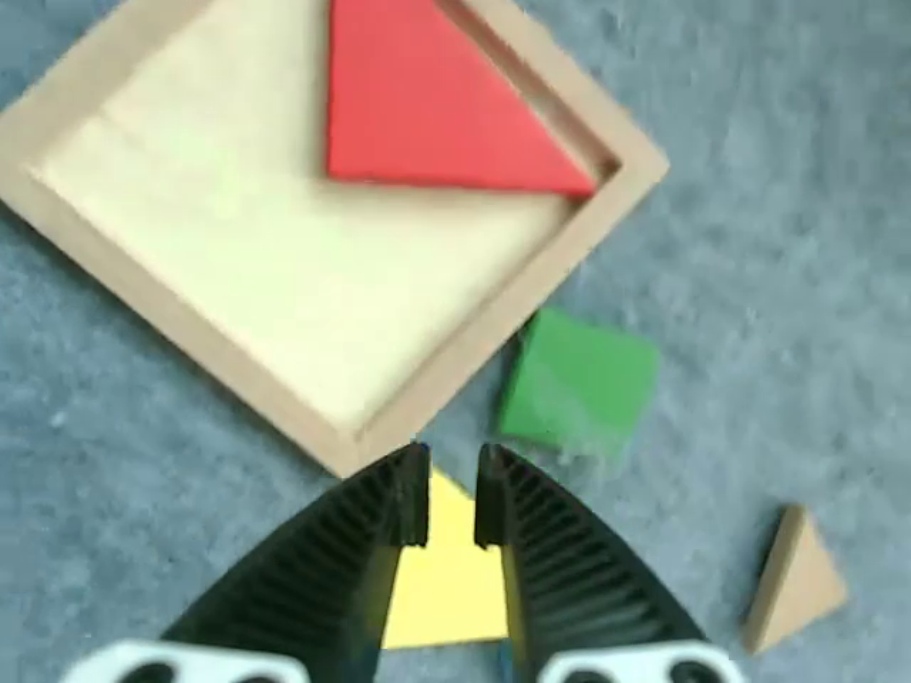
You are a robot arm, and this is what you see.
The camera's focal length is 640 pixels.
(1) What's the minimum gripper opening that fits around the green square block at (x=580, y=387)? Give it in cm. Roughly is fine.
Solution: 4 centimeters
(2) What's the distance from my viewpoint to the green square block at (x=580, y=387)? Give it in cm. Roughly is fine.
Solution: 17 centimeters
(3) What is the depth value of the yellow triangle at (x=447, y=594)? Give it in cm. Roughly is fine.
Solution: 17 centimeters
